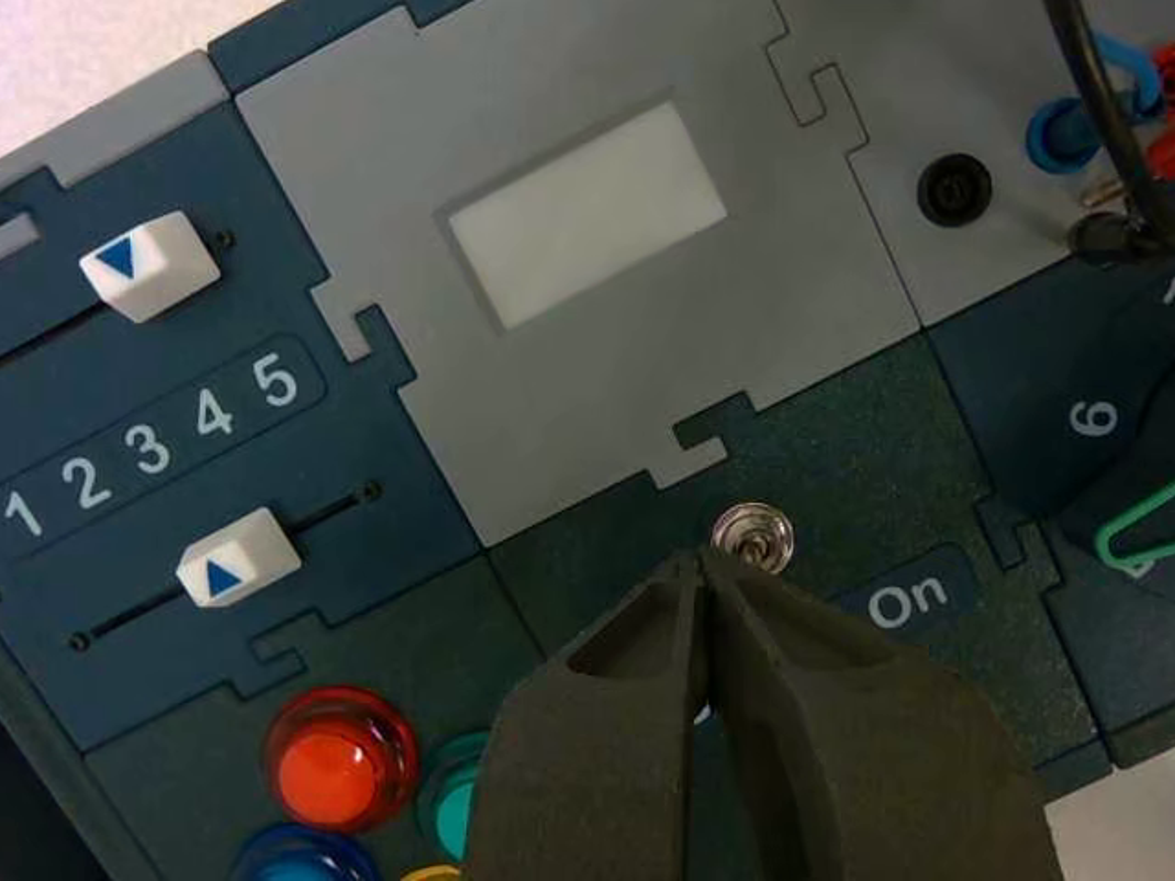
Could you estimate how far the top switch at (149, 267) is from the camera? 5.4in.
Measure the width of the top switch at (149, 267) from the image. 0.8in.
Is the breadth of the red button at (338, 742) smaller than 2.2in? Yep.
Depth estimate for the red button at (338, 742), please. 6.3in.
